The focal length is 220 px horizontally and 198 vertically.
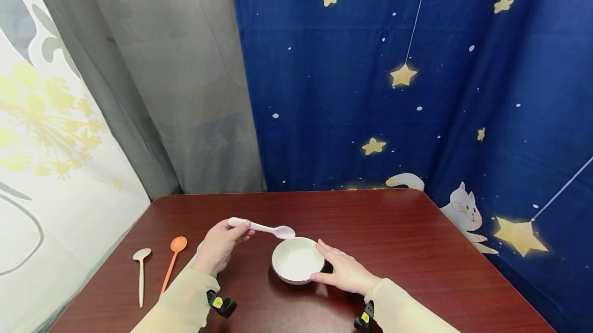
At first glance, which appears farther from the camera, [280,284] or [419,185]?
[419,185]

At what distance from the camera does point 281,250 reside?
520 mm

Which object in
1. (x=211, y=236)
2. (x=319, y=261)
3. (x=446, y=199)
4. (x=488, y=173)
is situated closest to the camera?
(x=211, y=236)

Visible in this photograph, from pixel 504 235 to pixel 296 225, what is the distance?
0.53 metres

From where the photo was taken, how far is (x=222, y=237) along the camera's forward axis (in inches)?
16.78

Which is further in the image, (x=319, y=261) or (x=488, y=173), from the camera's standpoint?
(x=488, y=173)

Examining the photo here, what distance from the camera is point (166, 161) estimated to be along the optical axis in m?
0.79

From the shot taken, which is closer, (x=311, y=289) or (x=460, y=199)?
(x=311, y=289)

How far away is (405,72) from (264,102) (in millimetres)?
397

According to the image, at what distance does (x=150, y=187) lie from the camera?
0.76m

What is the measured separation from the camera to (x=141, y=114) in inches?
27.05

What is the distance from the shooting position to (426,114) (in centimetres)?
67.3

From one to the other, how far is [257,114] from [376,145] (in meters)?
0.40

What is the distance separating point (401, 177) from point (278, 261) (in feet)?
1.89

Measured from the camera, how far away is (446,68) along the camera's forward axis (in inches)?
23.26

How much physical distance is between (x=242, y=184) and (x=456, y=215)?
722 mm

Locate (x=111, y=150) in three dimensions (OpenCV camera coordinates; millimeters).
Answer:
(-530, -47, 608)

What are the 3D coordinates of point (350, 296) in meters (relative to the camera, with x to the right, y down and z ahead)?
(0.108, 0.324, 0.488)

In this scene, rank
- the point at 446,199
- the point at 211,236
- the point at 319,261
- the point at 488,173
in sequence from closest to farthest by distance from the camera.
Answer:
the point at 211,236, the point at 319,261, the point at 488,173, the point at 446,199

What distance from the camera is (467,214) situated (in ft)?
2.10

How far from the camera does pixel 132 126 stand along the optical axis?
67.5 cm

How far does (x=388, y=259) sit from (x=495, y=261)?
272 mm

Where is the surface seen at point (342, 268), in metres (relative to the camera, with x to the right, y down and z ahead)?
(0.083, 0.236, 0.452)
